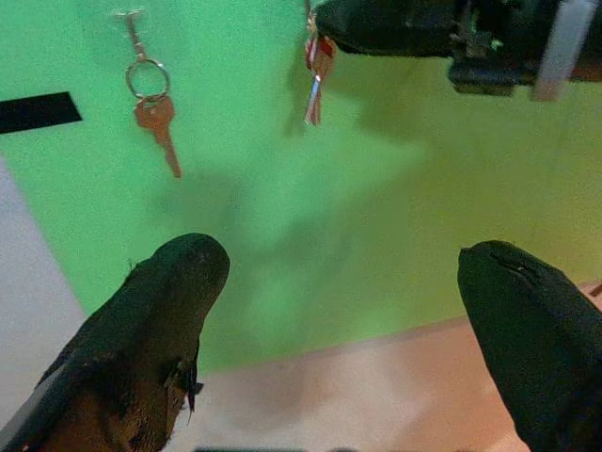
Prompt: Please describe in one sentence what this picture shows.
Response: Dark gripper fingers are positioned in front of a green surface, where a key on a ring hangs at the left and another hanging item is beside a dark finger at the top.

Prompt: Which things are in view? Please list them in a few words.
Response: Keys, a key ring, a hook, a green panel, a black strip, dark gripper fingers

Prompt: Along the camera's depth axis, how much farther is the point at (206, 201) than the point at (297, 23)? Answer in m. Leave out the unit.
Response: 0.044

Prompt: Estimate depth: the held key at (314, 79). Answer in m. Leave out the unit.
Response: 0.229

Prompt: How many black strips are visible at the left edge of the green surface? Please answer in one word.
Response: One

